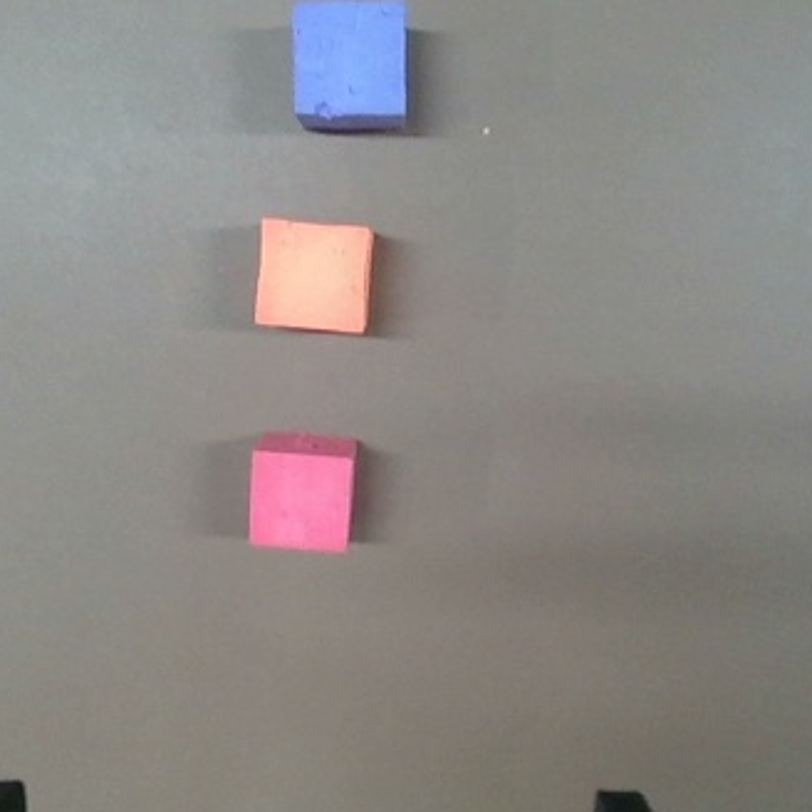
[request] Cropping slivers off the image's lower edge, which object is lost sooner, the red-pink cube located at (303, 493) or the orange block located at (315, 273)?
A: the orange block
B: the red-pink cube
[reply] B
[request] Which of the purple cube located at (350, 65) or the orange block located at (315, 273) would a wiper moving downward from the image's top border reach sooner?
A: the orange block
B: the purple cube
[reply] B
